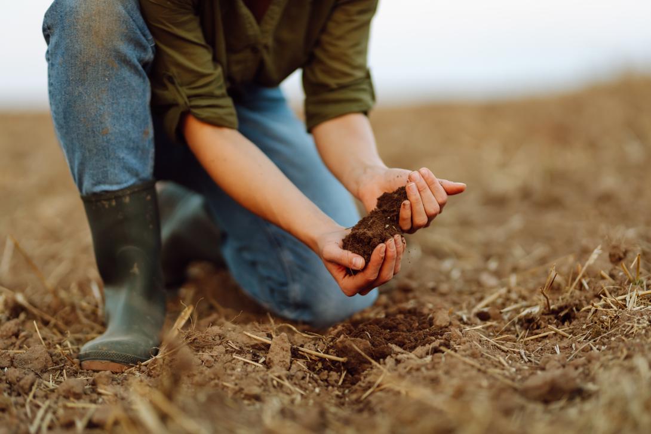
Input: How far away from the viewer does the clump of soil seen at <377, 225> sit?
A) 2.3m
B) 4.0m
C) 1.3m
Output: C) 1.3m
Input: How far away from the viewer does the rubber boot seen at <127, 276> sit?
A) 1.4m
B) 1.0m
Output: A) 1.4m
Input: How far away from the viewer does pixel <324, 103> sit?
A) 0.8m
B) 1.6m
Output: B) 1.6m
